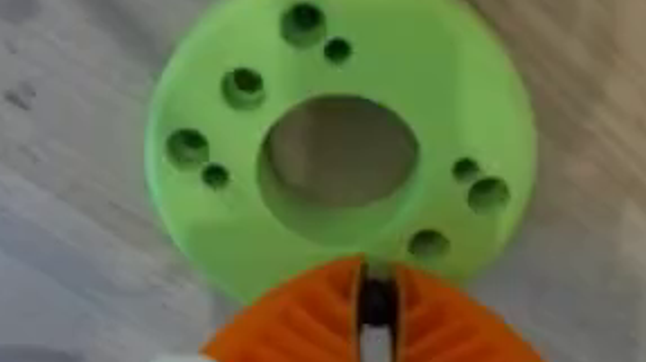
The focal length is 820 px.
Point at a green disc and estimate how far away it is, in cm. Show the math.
Location: (230, 131)
Opposite edges: (144, 145), (529, 104)
Size in the image = √((529 − 144)² + (145 − 104)²) = 387 px
Actual size ≈ 9.1 cm
Depth = focal length × actual size / size in the image = 820 × 9.1 / 387 = 19.3 cm
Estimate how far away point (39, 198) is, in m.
0.211
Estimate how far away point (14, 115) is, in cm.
20.0
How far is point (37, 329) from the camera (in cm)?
23.2
